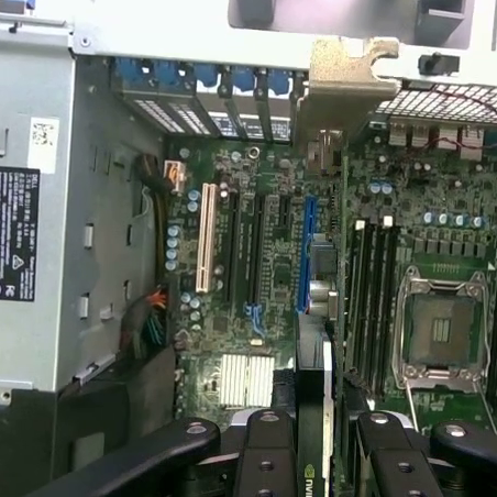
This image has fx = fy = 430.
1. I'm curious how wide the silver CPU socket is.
Maybe 3.0 inches.
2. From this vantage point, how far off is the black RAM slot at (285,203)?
About 13.7 inches from the camera.
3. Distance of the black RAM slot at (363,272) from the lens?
Approximately 13.9 inches.
